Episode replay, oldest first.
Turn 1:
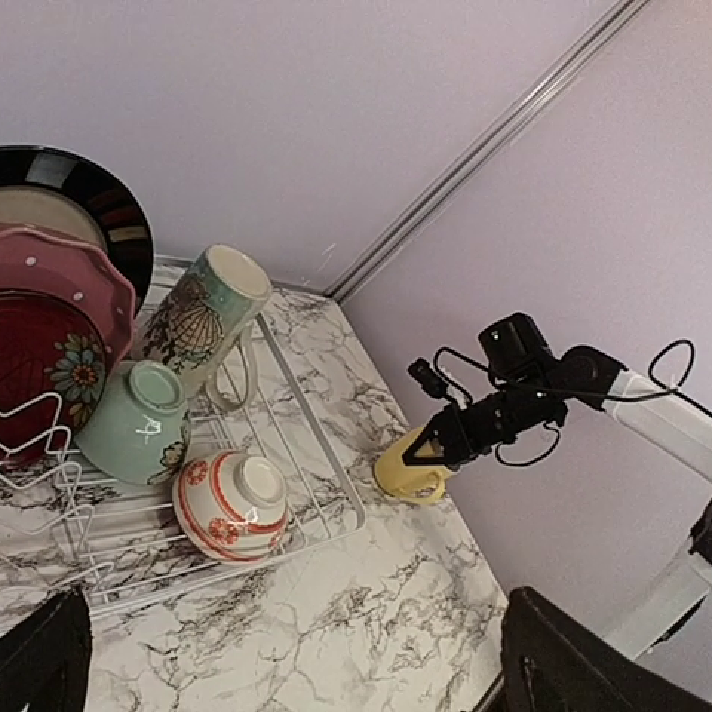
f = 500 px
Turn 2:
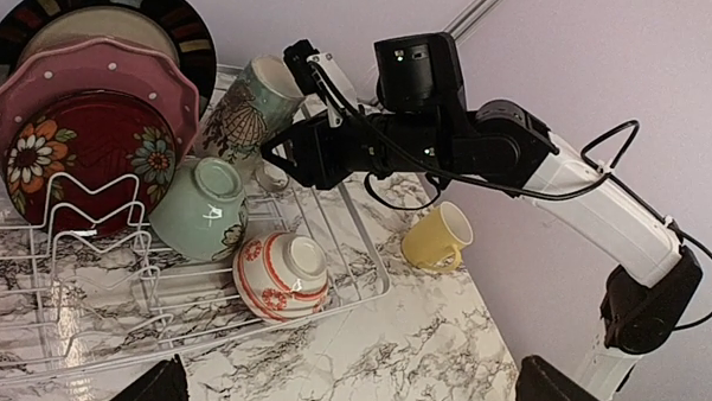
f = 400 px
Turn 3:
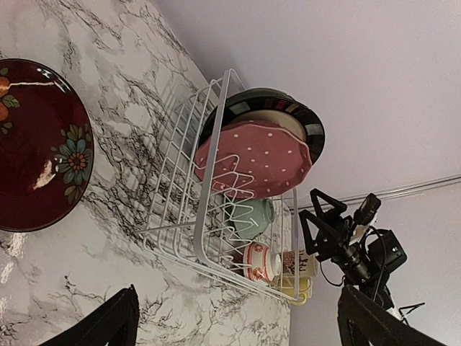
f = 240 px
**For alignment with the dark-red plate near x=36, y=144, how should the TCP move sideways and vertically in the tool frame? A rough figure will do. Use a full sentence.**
Getting the TCP in line with the dark-red plate near x=36, y=144 takes 19 centimeters left and 4 centimeters up.

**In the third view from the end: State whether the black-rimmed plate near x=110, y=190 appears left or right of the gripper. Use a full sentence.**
Horizontally, the black-rimmed plate near x=110, y=190 is offset from the gripper to the left.

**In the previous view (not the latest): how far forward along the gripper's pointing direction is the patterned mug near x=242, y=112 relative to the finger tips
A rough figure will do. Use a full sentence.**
Along where the gripper points, the separation between its tips and the patterned mug near x=242, y=112 is 36 centimeters.

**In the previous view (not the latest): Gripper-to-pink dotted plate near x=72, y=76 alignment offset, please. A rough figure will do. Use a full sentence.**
To center the pink dotted plate near x=72, y=76 on the tool axis, the gripper moves 20 centimeters left and 5 centimeters up.

